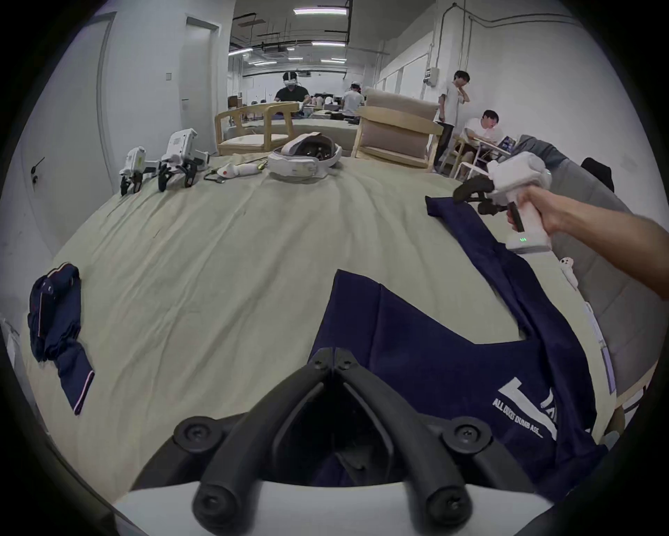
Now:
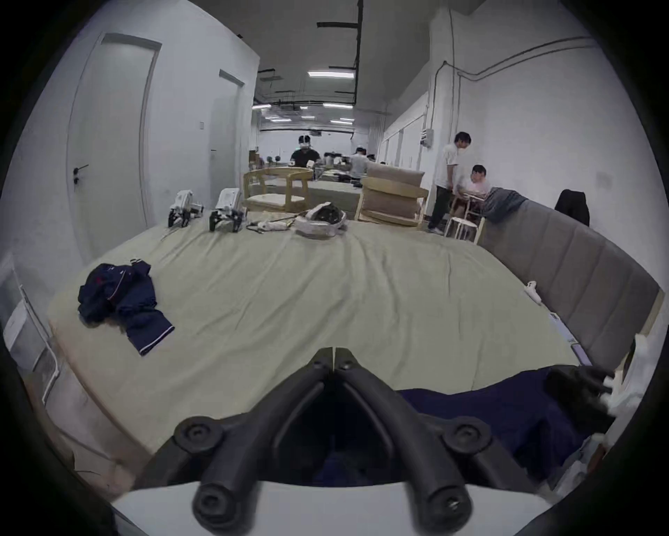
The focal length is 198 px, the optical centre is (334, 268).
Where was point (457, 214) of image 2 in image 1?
[465, 160]
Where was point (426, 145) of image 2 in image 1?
[430, 84]
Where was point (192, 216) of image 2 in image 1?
[147, 176]
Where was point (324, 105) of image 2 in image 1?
[313, 44]
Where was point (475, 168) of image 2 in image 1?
[486, 113]
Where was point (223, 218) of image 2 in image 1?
[174, 171]
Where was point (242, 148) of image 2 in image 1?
[219, 95]
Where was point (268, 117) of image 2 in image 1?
[251, 62]
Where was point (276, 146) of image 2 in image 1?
[261, 90]
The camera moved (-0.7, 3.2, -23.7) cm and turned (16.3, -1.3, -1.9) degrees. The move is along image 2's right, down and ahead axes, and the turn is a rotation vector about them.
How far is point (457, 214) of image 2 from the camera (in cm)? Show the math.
Same point in image 1: (465, 160)
Lens distortion: too large to triangulate
Estimated depth ≈ 245.6 cm
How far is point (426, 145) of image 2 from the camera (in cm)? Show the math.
Same point in image 1: (430, 84)
Lens distortion: too large to triangulate
Estimated depth ≈ 323.6 cm
